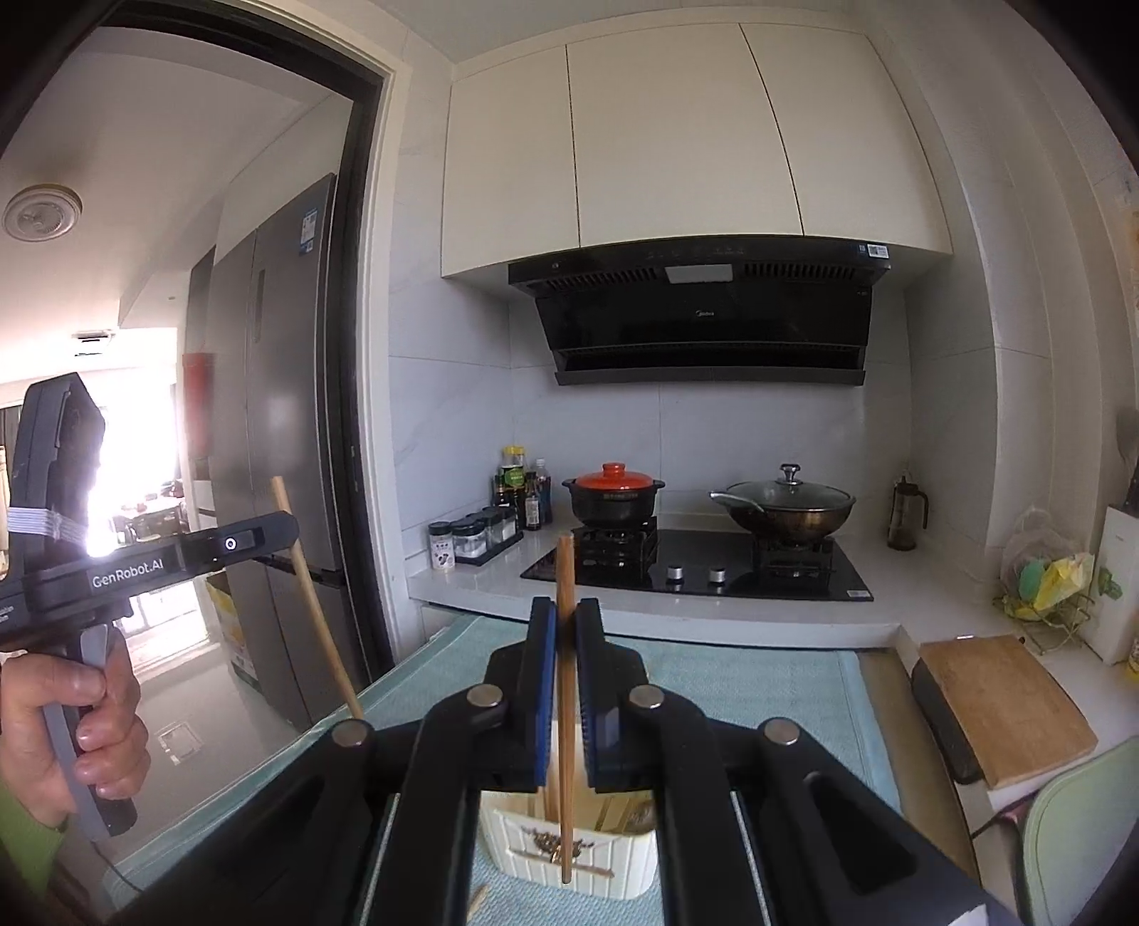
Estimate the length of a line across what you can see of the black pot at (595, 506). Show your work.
Physical span ≈ 19.9 cm
Opposite edges: (571, 503), (654, 504)
Span in the image = √((654 − 571)² + (504 − 503)²) = 83 px
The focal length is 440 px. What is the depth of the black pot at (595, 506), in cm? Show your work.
Distance = focal length × physical span / span in the image = 440 × 19.9 / 83 = 105.5 cm
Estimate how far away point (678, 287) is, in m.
0.973
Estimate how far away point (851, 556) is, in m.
0.922
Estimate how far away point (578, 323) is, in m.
1.116
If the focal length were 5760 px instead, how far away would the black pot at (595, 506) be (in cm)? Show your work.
Distance = focal length × physical span / span in the image = 5760 × 19.9 / 83 = 1381.0 cm
